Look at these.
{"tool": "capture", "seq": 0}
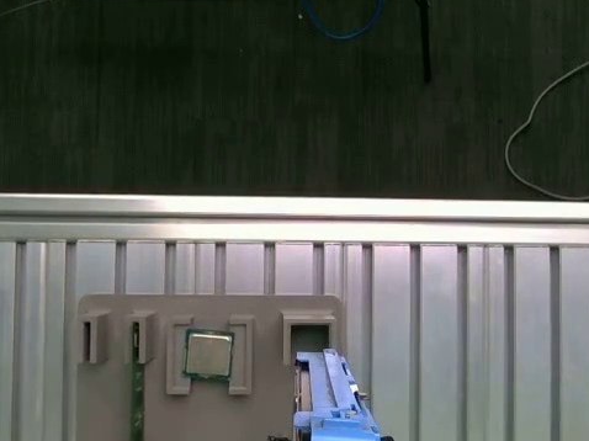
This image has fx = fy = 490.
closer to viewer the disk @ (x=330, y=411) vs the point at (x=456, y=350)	the disk @ (x=330, y=411)
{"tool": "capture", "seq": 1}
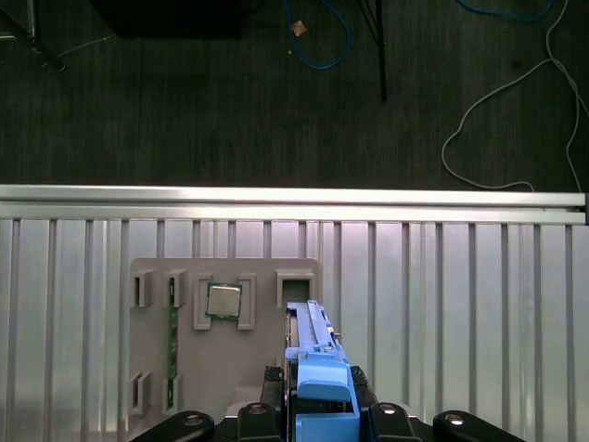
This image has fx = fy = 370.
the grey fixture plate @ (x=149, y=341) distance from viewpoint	395 millimetres
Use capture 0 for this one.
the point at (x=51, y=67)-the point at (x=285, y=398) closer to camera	the point at (x=285, y=398)
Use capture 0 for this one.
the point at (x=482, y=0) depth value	1305 millimetres
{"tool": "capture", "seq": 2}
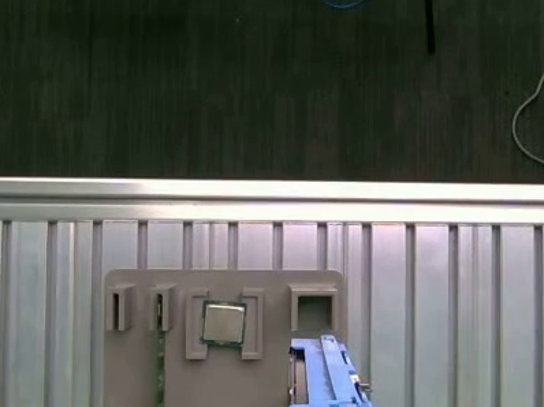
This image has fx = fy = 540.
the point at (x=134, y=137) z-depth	1333 millimetres
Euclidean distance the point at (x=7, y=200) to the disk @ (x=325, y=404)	420 millimetres
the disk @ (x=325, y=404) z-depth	151 millimetres
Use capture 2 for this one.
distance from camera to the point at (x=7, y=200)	486 millimetres
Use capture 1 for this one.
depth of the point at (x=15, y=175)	1212 millimetres
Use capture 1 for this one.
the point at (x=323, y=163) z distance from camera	1261 millimetres
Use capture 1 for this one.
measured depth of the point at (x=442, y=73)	1304 millimetres
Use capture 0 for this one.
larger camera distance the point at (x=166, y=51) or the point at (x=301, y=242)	the point at (x=166, y=51)
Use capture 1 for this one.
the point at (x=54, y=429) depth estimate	394 millimetres
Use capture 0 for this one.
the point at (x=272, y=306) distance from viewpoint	382 millimetres
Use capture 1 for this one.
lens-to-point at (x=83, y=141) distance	1229 millimetres
